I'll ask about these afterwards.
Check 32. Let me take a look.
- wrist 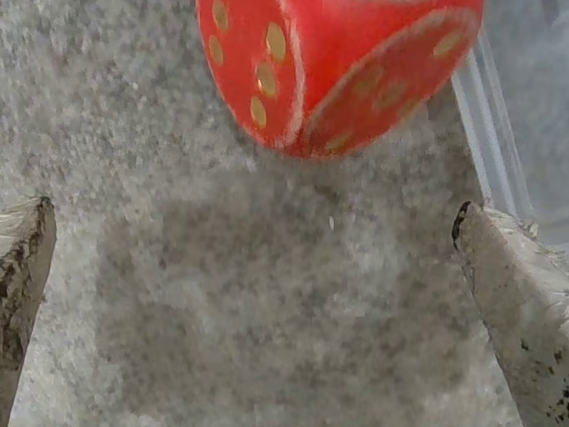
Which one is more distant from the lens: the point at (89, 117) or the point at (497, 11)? point at (89, 117)
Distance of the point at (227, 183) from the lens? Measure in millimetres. 188
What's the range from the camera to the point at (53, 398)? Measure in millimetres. 233
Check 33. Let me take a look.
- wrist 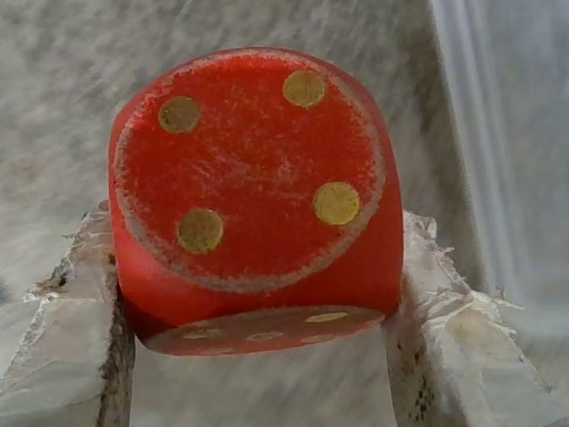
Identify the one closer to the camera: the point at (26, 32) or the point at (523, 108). point at (523, 108)
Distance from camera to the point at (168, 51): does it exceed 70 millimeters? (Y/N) Y.
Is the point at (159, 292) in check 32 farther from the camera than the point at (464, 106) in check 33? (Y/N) Y.
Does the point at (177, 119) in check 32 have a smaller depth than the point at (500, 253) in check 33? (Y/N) N.
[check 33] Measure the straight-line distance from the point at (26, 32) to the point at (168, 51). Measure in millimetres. 54
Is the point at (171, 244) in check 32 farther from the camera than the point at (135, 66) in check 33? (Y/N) Y.
